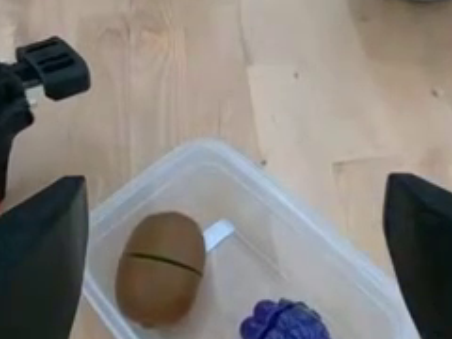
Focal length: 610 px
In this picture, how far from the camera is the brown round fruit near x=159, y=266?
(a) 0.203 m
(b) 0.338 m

(b)

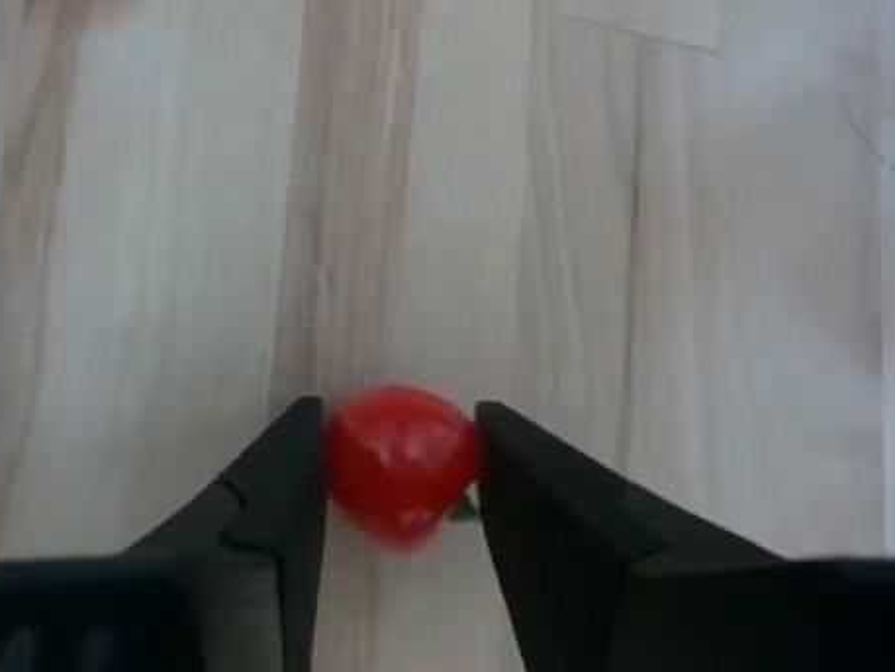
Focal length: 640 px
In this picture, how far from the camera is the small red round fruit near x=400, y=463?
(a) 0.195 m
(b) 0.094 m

(b)

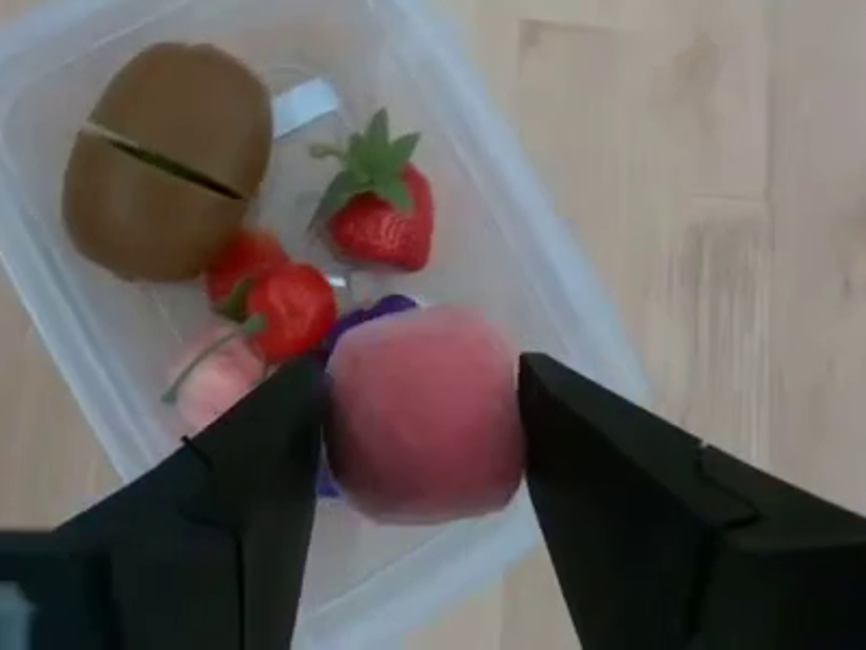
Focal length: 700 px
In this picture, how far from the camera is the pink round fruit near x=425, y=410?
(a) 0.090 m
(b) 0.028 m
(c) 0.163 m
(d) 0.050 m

(a)

